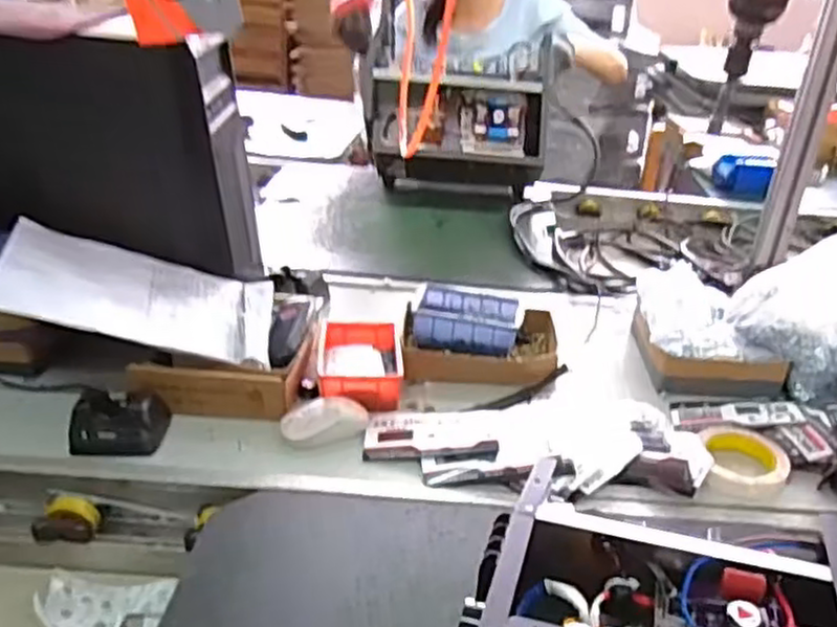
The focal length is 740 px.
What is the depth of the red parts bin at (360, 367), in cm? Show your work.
Endpoints: (369, 322), (369, 411)
Actual span ~ 11.0 cm
Apparent span = 411 - 322 = 89 px
Distance = focal length * actual span / apparent span = 740 * 11.0 / 89 = 91.5 cm
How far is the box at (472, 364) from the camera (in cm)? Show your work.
Endpoints: (403, 345), (557, 349)
Actual span ~ 20.2 cm
Apparent span = sqrt((557 - 403)**2 + (349 - 345)**2) = 154 px
Distance = focal length * actual span / apparent span = 740 * 20.2 / 154 = 97.1 cm
